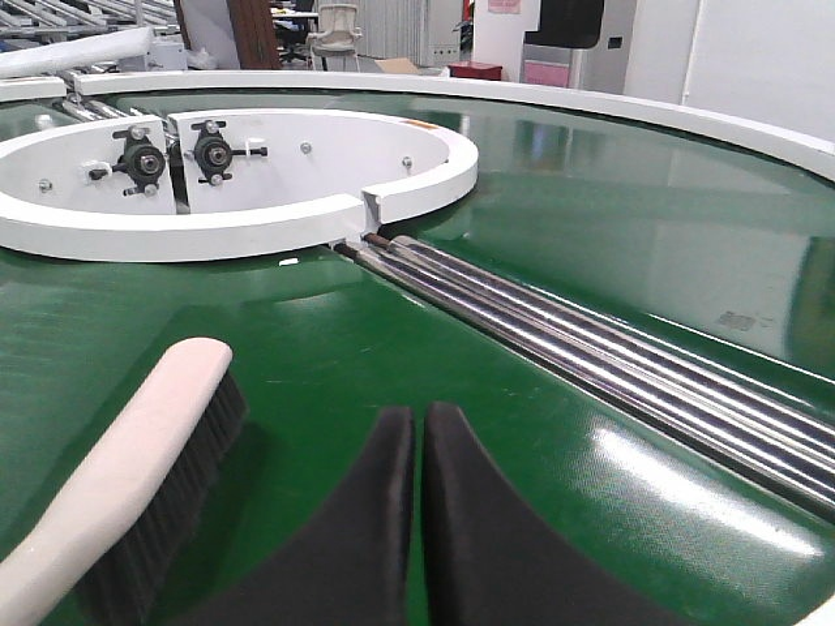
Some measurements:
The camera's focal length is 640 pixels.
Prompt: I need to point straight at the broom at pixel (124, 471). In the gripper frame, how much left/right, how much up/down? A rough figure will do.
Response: 12 cm to the left, 9 cm down

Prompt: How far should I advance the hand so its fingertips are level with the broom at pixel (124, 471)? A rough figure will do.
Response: 12 cm

